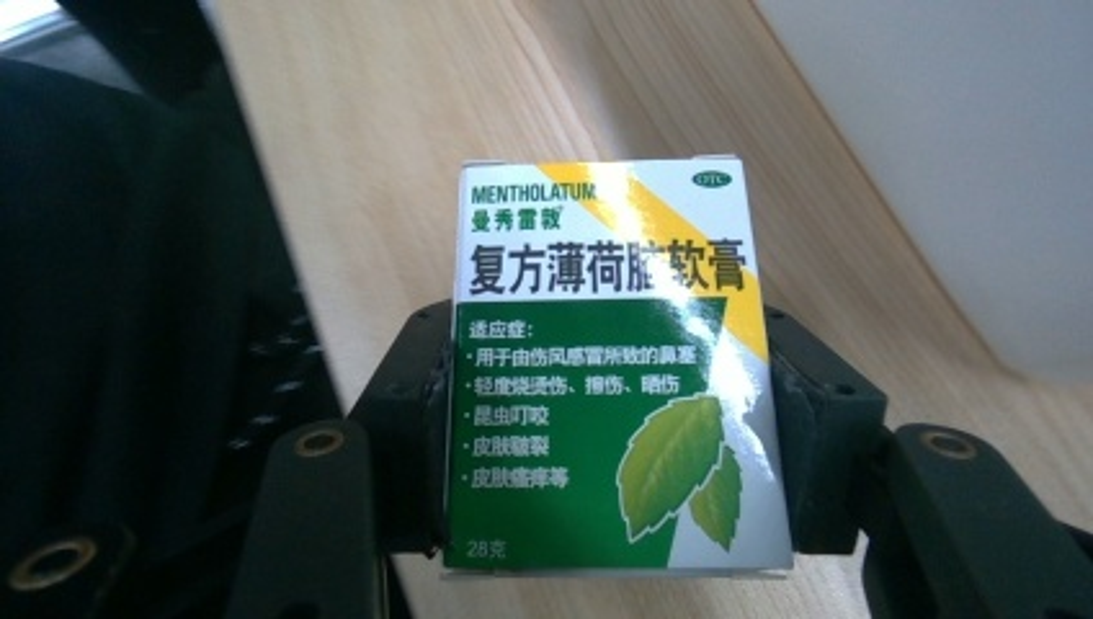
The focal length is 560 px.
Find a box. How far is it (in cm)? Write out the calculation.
Location: (617, 475)
Edges: (617, 163), (617, 571)
Apparent span = 571 - 163 = 408 px
True span ≈ 6.4 cm
Depth = focal length × true span / apparent span = 560 × 6.4 / 408 = 8.8 cm
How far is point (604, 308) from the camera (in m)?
0.089
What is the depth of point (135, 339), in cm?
16.6
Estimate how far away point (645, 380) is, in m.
0.085
